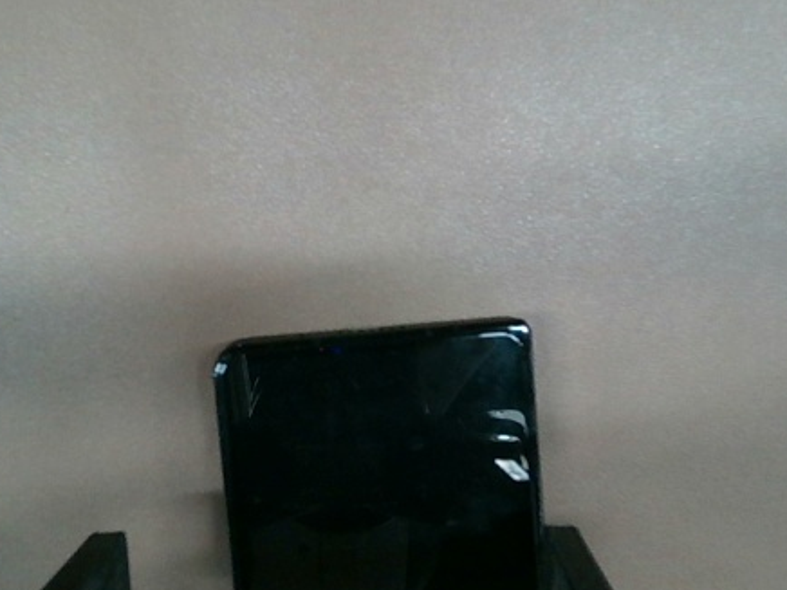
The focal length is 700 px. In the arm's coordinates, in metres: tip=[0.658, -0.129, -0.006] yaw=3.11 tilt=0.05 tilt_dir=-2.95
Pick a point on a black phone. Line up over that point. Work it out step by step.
Black phone: pixel (381, 515)
Where the gripper would land: (338, 542)
Gap right in the image ≈ 0.011 m
Gap up in the image ≈ 0.009 m
Image right, in the arm's axes = (cos(yaw), sin(yaw)) = (cos(3.11), sin(3.11)) = (-1.000, 0.032)
Image up, in the arm's axes = (-sin(yaw), cos(yaw)) = (-0.032, -1.000)
Move = gap right × image right + gap up × image up = 0.011 × (-1.000, 0.032) + 0.009 × (-0.032, -1.000) = (-0.011, -0.009) m
Goal = tip + move = (0.658, -0.129) + (-0.011, -0.009) = (0.647, -0.138) m
Distance to move = √((-0.011)² + (-0.009)²) = 0.014 m
Already lined up (within 0.02 m)? 0.014 < 0.02, so yes
